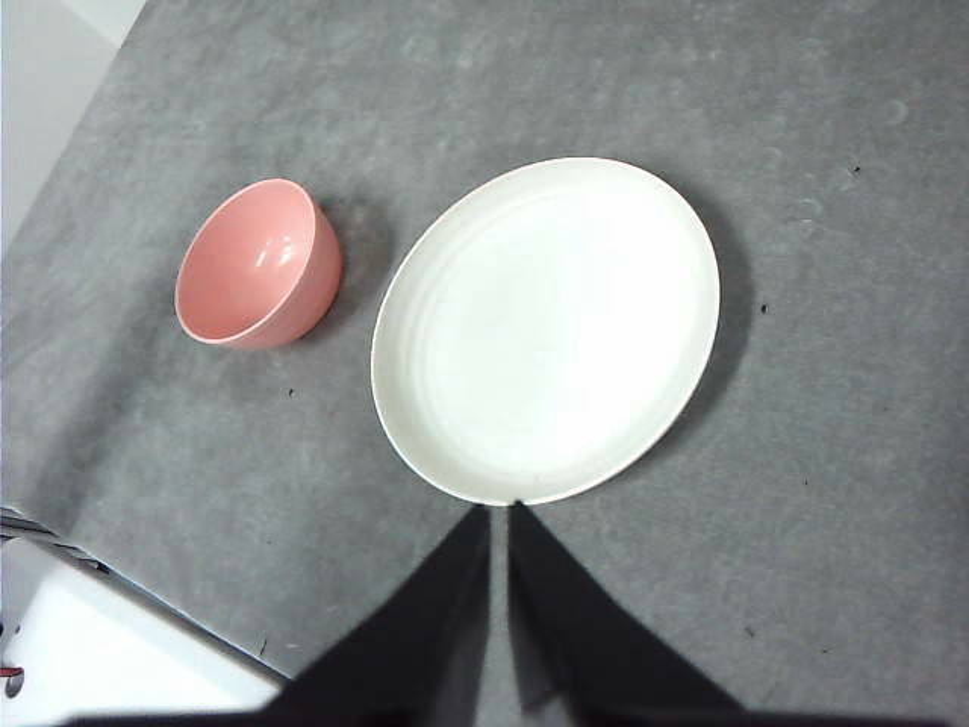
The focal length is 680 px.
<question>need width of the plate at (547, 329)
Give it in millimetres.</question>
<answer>199 mm.</answer>
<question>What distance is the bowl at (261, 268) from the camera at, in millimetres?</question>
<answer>501 mm.</answer>
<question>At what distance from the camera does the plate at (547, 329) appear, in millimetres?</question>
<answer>377 mm.</answer>
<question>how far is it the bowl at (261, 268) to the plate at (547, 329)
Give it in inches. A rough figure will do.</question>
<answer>9 in.</answer>
